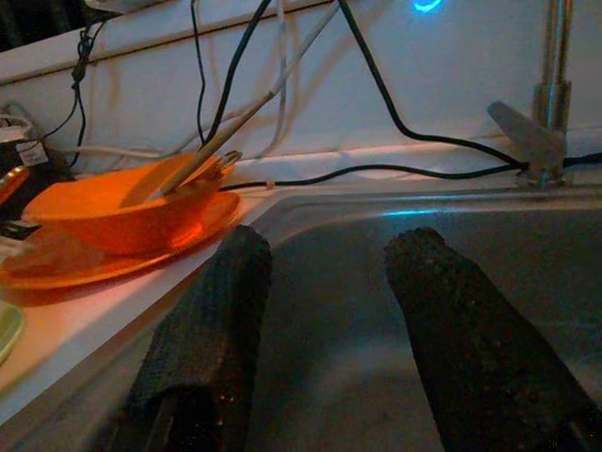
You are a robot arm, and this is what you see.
Which is the more distant of the orange plate at (x=86, y=266) and pixel (x=487, y=178)? Answer in JSON.
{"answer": "pixel (x=487, y=178)"}
Work out how far the orange plate at (x=86, y=266) is from pixel (x=193, y=157). Give it in mm. Answer in JSON.
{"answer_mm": 135}
Depth estimate for pixel (x=126, y=86), please. Give it in mm. Answer in JSON.
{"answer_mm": 515}
depth check: pixel (x=189, y=221) vs pixel (x=425, y=253), which is farther
Answer in JSON.
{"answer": "pixel (x=189, y=221)"}
the depth at pixel (x=530, y=144)? Give it in mm. Answer in JSON.
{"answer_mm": 300}
Give me the range from the camera to pixel (x=369, y=234). Give it in mm. Answer in JSON.
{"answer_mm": 354}
If you measured straight from pixel (x=126, y=86) to pixel (x=189, y=221) with a ruler, what would you get? Give it in mm. Answer in JSON.
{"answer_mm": 301}
What's the depth of pixel (x=193, y=157) in this frame? Give it in mm. Answer in JSON.
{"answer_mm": 256}
